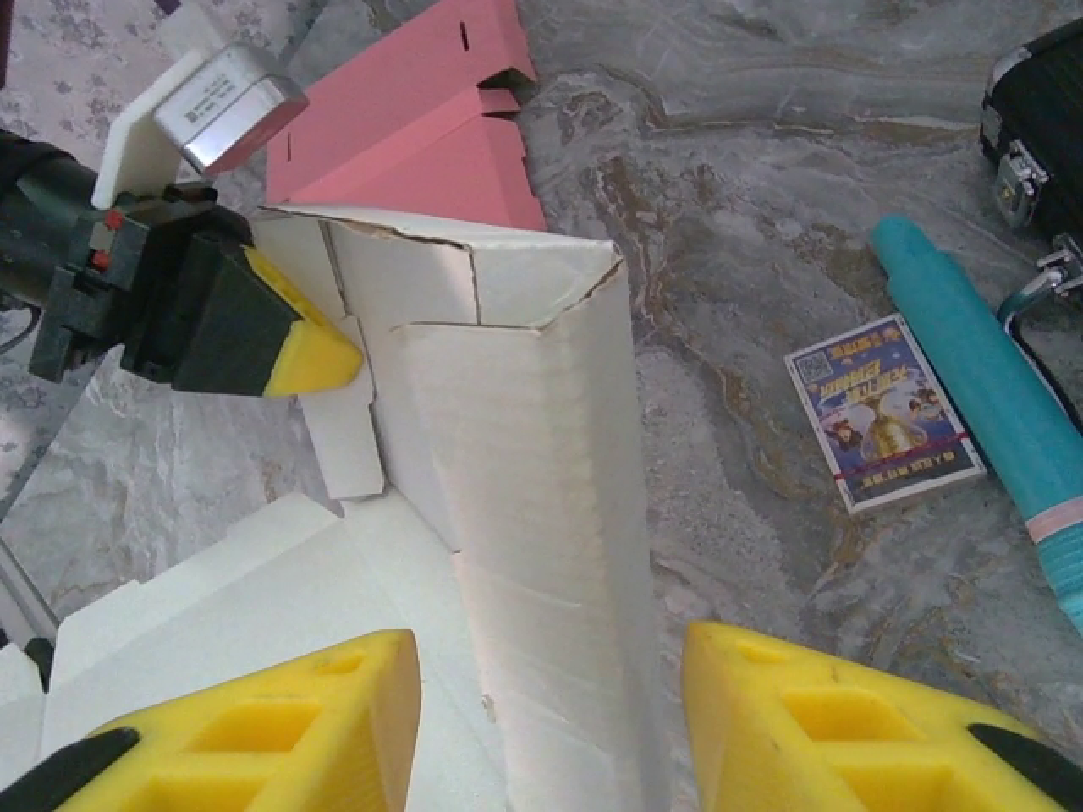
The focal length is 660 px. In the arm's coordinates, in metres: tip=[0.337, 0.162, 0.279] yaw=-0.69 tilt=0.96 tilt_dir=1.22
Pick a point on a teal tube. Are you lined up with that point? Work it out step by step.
Teal tube: at (1021, 427)
Going straight down, the gripper lands at: (789, 694)
Error right in the picture ≈ 0.115 m
Error up in the picture ≈ 0.098 m
Picture right, in the arm's axes = (cos(yaw), sin(yaw)) = (cos(-0.69), sin(-0.69)) = (0.771, -0.637)
Picture up, in the arm's axes = (-sin(yaw), cos(yaw)) = (0.637, 0.771)
Move = error right × picture right + error up × picture up = 0.115 × (0.771, -0.637) + 0.098 × (0.637, 0.771) = (0.151, 0.002) m
Goal = tip + move = (0.337, 0.162) + (0.151, 0.002) = (0.488, 0.164) m
Length of the move = √(0.151² + 0.002²) = 0.151 m
Lined up (within 0.02 m)? 0.151 ≥ 0.02, so no
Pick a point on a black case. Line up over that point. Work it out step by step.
Black case: at (1033, 109)
Going straight down, the gripper lands at: (789, 694)
Error right in the picture ≈ 0.150 m
Error up in the picture ≈ 0.231 m
Picture right, in the arm's axes = (cos(yaw), sin(yaw)) = (cos(-0.69), sin(-0.69)) = (0.771, -0.637)
Picture up, in the arm's axes = (-sin(yaw), cos(yaw)) = (0.637, 0.771)
Move = error right × picture right + error up × picture up = 0.150 × (0.771, -0.637) + 0.231 × (0.637, 0.771) = (0.263, 0.083) m
Goal = tip + move = (0.337, 0.162) + (0.263, 0.083) = (0.600, 0.245) m
Length of the move = √(0.263² + 0.083²) = 0.276 m
Lined up before moving (within 0.02 m)? 0.276 ≥ 0.02, so no
